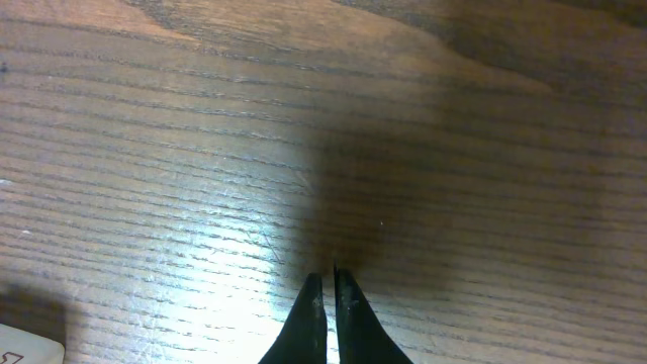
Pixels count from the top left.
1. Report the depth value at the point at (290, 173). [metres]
~0.099 meters
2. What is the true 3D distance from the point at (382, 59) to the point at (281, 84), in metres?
~0.030 meters
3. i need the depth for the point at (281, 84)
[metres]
~0.096 meters
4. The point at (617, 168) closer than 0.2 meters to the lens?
yes
